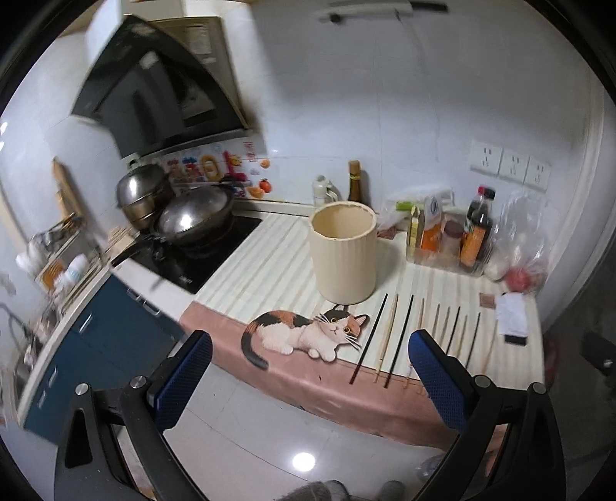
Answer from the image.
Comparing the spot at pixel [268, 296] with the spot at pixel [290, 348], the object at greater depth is the spot at pixel [268, 296].
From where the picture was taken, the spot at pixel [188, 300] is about 65.9 cm away.
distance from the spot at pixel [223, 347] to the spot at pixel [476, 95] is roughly 89.9 cm
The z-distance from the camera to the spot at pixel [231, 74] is 57.2 cm.
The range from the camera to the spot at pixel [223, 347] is 53.3 cm.
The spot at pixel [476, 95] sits 36.3 cm from the camera.
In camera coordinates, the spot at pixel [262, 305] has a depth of 60.7 cm.
